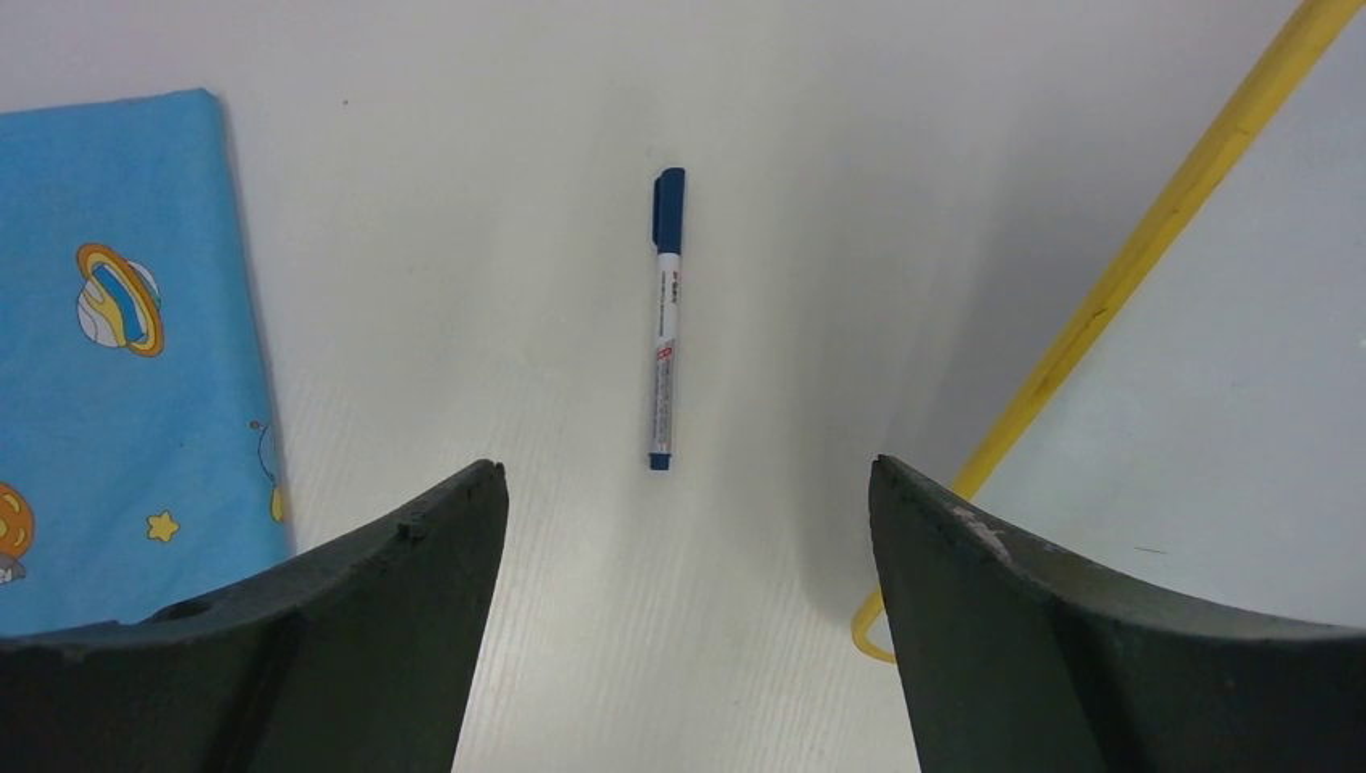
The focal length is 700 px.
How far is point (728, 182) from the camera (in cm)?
33.6
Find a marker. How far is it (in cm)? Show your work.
Location: (670, 181)
Edges: (656, 469), (670, 170)
Size in the image = √((670 - 656)² + (469 - 170)²) = 299 px
Real size ≈ 13.9 cm
Depth = focal length × real size / size in the image = 700 × 13.9 / 299 = 32.5 cm
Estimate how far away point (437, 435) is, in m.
0.312
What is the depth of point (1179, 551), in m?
0.332
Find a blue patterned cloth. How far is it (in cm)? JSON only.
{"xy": [139, 495], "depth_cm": 28.8}
